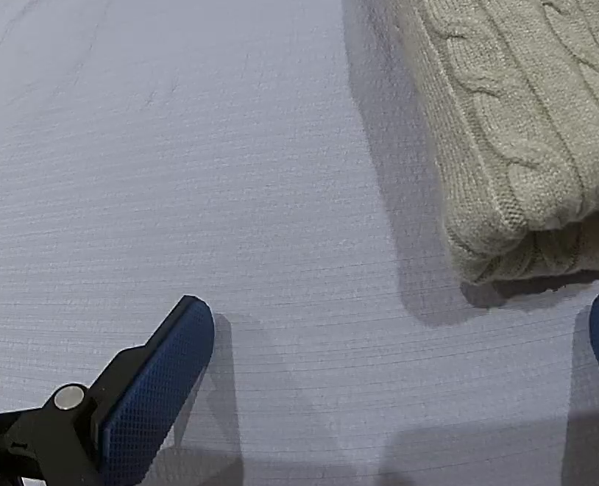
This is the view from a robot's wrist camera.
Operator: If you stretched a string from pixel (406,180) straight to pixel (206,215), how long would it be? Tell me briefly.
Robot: Straight-line distance, pixel (406,180) to pixel (206,215): 64 millimeters.
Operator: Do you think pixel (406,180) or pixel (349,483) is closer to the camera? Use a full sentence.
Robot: In the comparison between pixel (406,180) and pixel (349,483), the closer to the camera is pixel (349,483).
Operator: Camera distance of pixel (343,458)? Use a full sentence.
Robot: Along the camera's viewing axis, pixel (343,458) is 102 millimeters out.
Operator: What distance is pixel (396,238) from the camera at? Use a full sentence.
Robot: Pixel (396,238) is at a depth of 126 millimeters.
